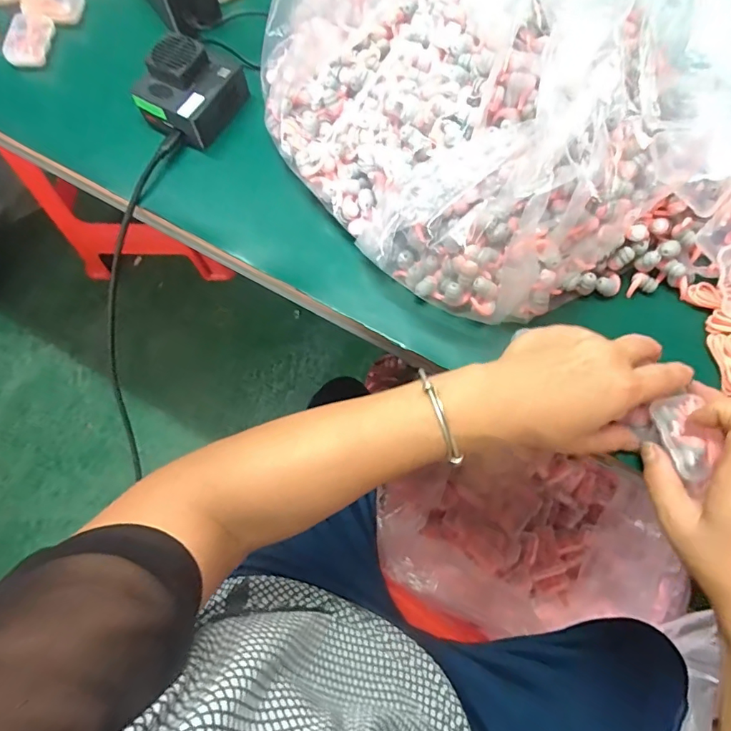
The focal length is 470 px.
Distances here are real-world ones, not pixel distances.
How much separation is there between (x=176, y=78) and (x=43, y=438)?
964 millimetres

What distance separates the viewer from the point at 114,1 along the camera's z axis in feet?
1.531

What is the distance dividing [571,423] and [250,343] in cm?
91.6

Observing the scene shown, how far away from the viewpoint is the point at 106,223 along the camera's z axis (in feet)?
3.349

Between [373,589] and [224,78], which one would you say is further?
[373,589]

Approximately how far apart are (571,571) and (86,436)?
1.028m

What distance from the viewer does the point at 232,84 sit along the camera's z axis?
1.344ft

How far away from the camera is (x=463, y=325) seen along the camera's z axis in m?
0.378

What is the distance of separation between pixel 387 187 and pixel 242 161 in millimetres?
149

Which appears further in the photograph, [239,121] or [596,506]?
[596,506]

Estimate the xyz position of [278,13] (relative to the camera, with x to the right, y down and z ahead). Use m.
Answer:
(-0.072, -0.293, 0.391)

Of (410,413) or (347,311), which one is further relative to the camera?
(347,311)

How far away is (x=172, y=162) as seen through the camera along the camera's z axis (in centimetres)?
41.0

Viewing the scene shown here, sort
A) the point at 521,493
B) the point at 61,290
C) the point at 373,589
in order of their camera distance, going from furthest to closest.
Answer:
the point at 61,290 > the point at 521,493 > the point at 373,589

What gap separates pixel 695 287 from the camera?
1.220 feet

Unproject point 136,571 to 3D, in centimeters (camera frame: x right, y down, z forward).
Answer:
(-10.5, 9.4, 21.6)

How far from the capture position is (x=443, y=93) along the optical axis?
0.348m

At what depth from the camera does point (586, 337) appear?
0.985ft

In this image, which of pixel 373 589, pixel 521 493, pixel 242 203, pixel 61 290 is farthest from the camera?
pixel 61 290

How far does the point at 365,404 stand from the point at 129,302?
956 millimetres

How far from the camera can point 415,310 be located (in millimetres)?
378

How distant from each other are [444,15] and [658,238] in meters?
0.242

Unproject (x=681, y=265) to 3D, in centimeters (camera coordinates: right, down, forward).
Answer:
(24.2, -7.6, 36.0)
